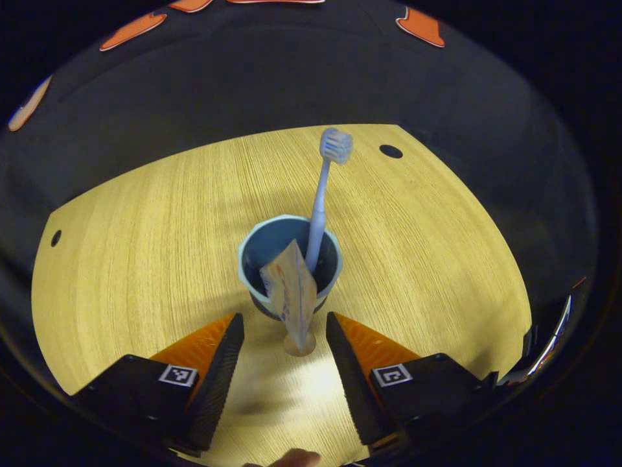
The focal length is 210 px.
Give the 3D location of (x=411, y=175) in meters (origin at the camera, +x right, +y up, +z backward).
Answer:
(0.219, 0.141, -0.395)

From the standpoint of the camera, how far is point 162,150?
32.4 cm

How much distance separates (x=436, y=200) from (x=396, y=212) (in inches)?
4.74

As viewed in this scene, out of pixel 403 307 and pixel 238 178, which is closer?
pixel 403 307

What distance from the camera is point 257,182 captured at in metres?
0.345

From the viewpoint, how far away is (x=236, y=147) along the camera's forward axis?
0.381m

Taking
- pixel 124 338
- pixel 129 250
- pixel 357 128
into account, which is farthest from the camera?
pixel 357 128

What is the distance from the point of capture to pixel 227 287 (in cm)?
25.3

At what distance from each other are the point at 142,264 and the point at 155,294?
0.224ft

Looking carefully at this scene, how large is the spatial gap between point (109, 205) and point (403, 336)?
2.070 feet

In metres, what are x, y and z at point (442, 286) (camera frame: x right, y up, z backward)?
(0.218, -0.093, -0.277)

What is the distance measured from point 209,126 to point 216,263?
12.07 inches

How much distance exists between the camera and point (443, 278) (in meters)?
0.285

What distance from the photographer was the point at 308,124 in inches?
16.33

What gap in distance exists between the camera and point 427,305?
25.4 cm

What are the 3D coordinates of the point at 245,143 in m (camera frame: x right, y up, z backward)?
(-0.134, 0.221, -0.388)

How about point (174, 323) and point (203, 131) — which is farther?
point (203, 131)

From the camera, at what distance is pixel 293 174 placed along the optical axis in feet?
1.170

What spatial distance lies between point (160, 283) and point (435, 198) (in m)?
0.535

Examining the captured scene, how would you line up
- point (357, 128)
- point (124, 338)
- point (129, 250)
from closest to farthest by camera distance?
1. point (124, 338)
2. point (129, 250)
3. point (357, 128)

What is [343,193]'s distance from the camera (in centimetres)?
34.1

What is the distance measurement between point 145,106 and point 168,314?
0.405 meters

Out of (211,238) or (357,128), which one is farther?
(357,128)
